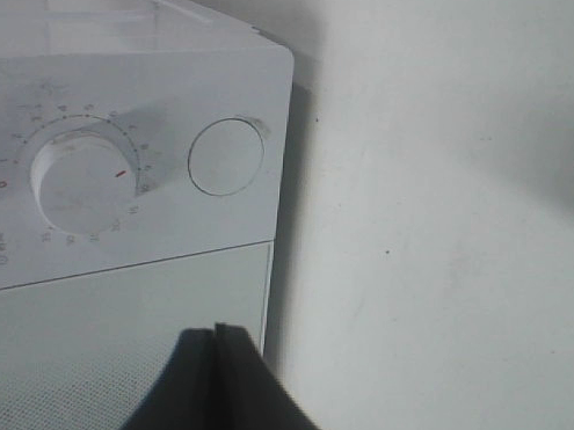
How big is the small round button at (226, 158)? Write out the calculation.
True span ≈ 3.5 cm
Endpoints: (226, 119), (226, 195)
Span in pixels = 195 - 119 = 76 px
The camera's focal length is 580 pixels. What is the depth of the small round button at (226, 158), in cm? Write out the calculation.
Distance = focal length * true span / span in pixels = 580 * 3.5 / 76 = 26.7 cm
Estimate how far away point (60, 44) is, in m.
0.23
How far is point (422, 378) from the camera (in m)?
0.22
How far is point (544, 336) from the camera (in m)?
0.17
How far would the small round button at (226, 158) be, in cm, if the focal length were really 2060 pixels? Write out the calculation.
Distance = focal length * true span / span in pixels = 2060 * 3.5 / 76 = 94.9 cm
